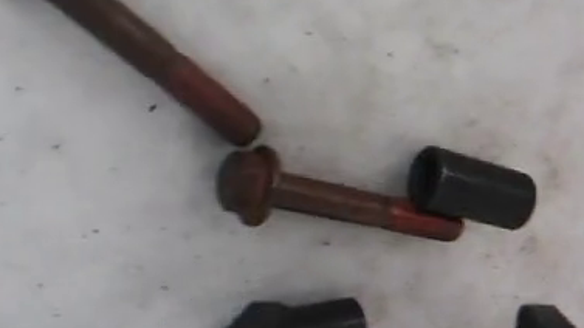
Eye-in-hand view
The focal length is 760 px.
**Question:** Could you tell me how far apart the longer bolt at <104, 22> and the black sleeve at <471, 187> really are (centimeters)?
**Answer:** 10.2 cm

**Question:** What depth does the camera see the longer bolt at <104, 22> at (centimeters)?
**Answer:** 16.4 cm

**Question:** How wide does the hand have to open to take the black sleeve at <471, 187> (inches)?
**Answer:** 0.7 in

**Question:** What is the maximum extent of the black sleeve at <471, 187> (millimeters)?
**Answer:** 37 mm

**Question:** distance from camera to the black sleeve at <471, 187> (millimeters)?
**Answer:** 210 mm

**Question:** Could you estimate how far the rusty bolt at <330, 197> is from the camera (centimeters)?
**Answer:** 19.9 cm

